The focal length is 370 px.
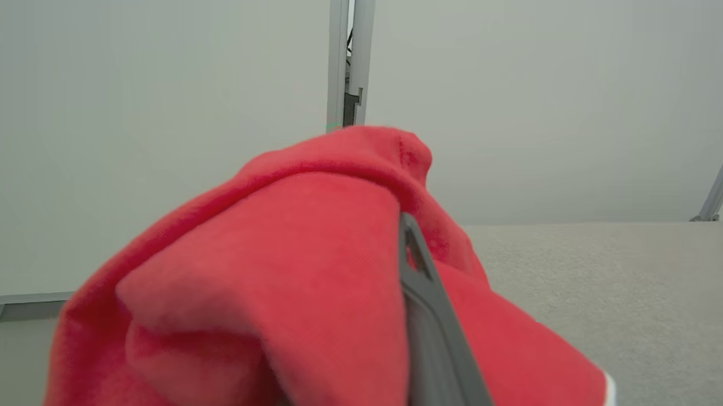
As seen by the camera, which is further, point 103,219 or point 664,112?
point 664,112

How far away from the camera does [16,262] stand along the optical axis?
0.72 metres

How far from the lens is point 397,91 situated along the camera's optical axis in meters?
0.71

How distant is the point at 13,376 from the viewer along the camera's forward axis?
667mm

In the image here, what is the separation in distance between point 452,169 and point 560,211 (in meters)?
0.34

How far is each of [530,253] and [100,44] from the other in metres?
0.71

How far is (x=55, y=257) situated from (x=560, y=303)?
2.865 ft

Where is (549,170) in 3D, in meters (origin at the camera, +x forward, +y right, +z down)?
(0.853, 0.449, -0.079)

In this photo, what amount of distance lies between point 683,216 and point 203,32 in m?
1.31

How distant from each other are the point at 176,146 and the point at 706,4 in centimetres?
114.5

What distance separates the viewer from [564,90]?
770 mm

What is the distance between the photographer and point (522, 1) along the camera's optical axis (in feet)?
2.22

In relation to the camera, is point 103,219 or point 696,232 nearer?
point 696,232

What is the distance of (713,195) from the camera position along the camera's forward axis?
957mm

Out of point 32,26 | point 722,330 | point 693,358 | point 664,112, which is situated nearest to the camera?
point 693,358

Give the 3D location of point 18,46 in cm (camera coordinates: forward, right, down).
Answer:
(57.6, -52.8, -24.1)

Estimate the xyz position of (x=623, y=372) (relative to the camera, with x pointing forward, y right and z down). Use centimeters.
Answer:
(26.9, 20.5, 13.4)

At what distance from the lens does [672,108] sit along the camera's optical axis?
83.6 centimetres

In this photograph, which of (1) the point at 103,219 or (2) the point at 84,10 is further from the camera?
(1) the point at 103,219

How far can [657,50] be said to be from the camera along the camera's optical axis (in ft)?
2.49

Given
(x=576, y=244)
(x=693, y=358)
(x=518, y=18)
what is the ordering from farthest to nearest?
1. (x=518, y=18)
2. (x=576, y=244)
3. (x=693, y=358)

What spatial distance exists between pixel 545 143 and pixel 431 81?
319mm

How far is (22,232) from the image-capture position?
0.70 metres
